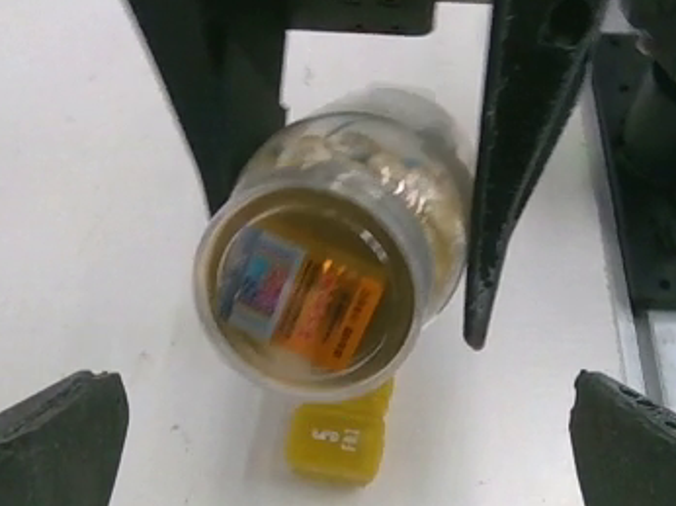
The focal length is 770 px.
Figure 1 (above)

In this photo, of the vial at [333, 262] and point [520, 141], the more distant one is point [520, 141].
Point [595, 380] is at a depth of 5.3 in.
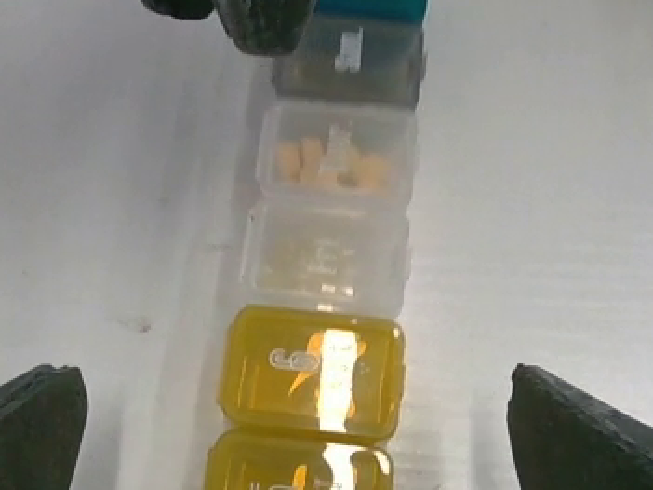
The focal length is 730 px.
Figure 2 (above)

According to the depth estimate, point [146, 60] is 8.9 in from the camera.
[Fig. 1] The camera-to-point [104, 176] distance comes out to 17.2 in.
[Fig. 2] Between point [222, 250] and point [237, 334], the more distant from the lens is point [222, 250].
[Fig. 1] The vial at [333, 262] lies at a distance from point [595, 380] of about 2.1 in.
